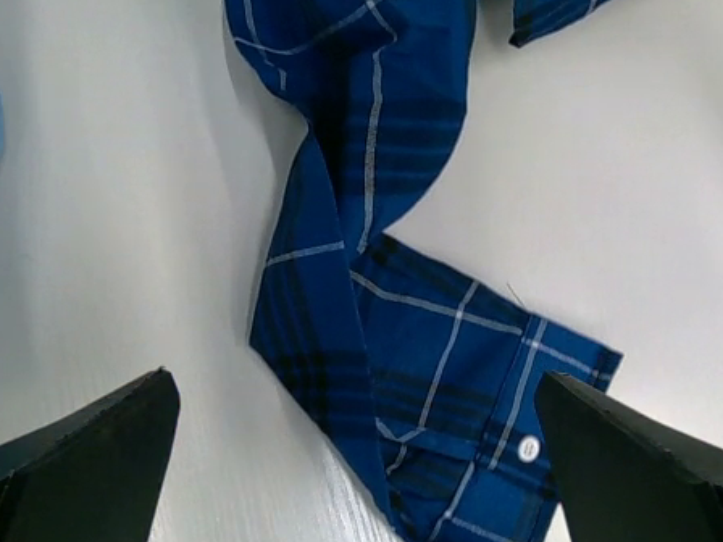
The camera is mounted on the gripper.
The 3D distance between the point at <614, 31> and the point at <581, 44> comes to 2.4 cm.
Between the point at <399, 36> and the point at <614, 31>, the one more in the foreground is the point at <399, 36>.
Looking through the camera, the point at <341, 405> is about 27.1 cm away.
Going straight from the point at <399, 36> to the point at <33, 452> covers 21.1 cm.
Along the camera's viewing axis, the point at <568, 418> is 13.0 cm out.
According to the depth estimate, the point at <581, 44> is 36.4 cm from the camera.
